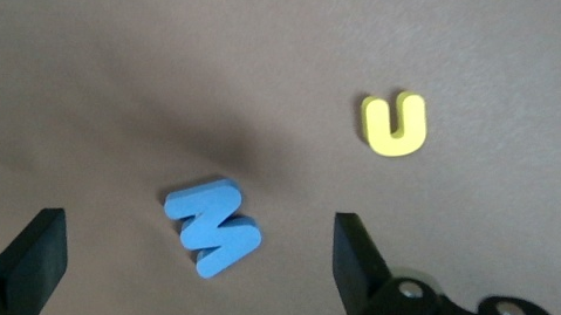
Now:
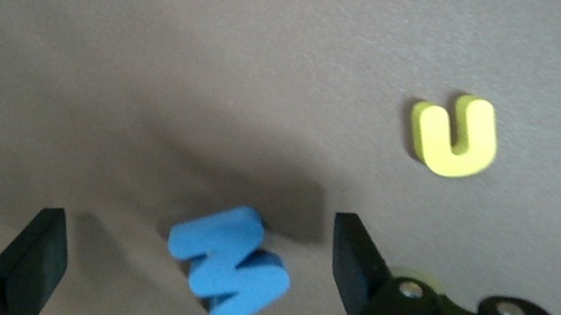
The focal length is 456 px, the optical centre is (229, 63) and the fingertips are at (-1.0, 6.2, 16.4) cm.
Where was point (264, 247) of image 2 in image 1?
[242, 211]
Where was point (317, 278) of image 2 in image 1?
[284, 236]
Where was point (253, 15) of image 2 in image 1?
[225, 15]
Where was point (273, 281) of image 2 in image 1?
[248, 238]
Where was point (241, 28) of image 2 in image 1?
[217, 27]
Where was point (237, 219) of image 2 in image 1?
[219, 189]
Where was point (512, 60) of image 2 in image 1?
[441, 64]
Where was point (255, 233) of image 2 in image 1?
[235, 200]
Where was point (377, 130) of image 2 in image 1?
[333, 118]
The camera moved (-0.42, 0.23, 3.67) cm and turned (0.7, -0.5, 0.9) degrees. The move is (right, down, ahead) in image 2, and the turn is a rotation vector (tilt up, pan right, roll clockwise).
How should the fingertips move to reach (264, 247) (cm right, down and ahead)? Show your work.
Same point in image 1: (242, 211)
Lens distortion: small
Corrected for the turn = (242, 211) rotated by (-0.7, 0.5, -0.9) degrees = (248, 217)
Shift in y = 217 - 247 = -30 px
Pixels from centre = 217 - 63 = 154 px
Depth = (focal length * move down - pixels from centre * move ahead) / shift = (456 * 0.23 - 154 * 3.67) / (-30) = (104.88 - 565.18) / (-30) = -460.3 / (-30) = 15.3 cm
Right of the camera = (x - centre x) * depth / focal length = (264 - 229) * 15.3 / 456 = 1.2 cm
Down from the camera = (y - centre y) * depth / focal length = (247 - 63) * 15.3 / 456 = 6.2 cm
From the fingertips = (right, down, depth) - fingertips = (1.2, 6.2, 15.3) - (-1.0, 6.2, 16.4) = (2.2, 0.0, -1.1) cm
Is that point where the fingertips would close? maybe
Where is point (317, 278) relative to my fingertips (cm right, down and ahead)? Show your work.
Same point in image 1: (284, 236)
Lens distortion: small
Corrected for the turn = (284, 236) rotated by (-0.7, 0.5, -0.9) degrees = (291, 242)
Shift in y = 242 - 278 = -36 px
Pixels from centre = 242 - 63 = 179 px
Depth = (focal length * move down - pixels from centre * move ahead) / shift = (456 * 0.23 - 179 * 3.67) / (-36) = (104.88 - 656.93) / (-36) = -552.05 / (-36) = 15.3 cm
Right of the camera = (x - centre x) * depth / focal length = (317 - 229) * 15.3 / 456 = 3.0 cm
Down from the camera = (y - centre y) * depth / focal length = (278 - 63) * 15.3 / 456 = 7.2 cm
From the fingertips = (right, down, depth) - fingertips = (3.0, 7.2, 15.3) - (-1.0, 6.2, 16.4) = (4.0, 1.0, -1.1) cm
Is that point where the fingertips would close? maybe
